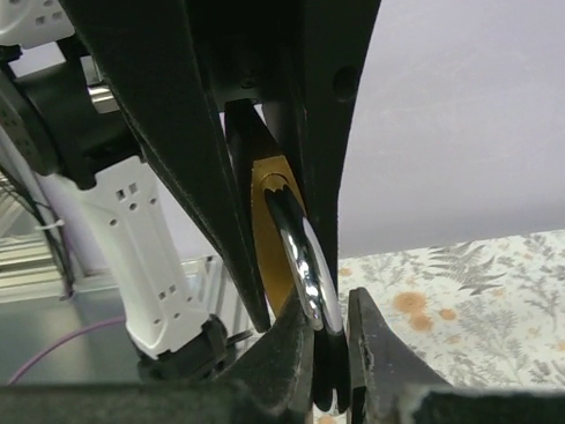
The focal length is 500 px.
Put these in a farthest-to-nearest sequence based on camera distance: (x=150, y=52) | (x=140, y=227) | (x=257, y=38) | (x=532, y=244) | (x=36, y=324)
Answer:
1. (x=36, y=324)
2. (x=532, y=244)
3. (x=140, y=227)
4. (x=257, y=38)
5. (x=150, y=52)

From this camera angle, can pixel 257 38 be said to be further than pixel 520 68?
No

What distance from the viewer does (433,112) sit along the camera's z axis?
707mm

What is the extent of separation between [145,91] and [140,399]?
0.084 meters

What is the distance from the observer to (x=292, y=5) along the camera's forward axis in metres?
0.109

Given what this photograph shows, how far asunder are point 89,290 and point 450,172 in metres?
0.599

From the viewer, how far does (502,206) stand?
30.99 inches

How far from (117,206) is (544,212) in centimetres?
68.5

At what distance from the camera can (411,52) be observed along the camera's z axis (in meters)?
0.665

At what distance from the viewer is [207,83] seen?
0.113m

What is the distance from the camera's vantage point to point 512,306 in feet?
2.059

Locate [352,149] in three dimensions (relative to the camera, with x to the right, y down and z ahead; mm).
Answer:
(106, -92, 742)

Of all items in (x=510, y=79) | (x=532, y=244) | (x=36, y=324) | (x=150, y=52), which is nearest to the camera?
(x=150, y=52)

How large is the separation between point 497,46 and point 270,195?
2.093 feet

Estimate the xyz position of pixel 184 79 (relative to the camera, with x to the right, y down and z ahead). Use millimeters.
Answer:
(-20, -27, 107)

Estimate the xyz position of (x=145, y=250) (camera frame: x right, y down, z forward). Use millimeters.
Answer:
(-114, 33, 433)

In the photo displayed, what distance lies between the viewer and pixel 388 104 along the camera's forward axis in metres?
0.704

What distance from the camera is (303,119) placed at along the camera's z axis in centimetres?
12.5

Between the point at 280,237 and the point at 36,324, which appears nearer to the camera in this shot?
the point at 280,237

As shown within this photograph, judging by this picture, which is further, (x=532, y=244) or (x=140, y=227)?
(x=532, y=244)

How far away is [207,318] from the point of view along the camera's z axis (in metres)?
0.520

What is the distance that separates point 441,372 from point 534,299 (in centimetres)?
17.7

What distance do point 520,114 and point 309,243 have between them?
27.24 inches
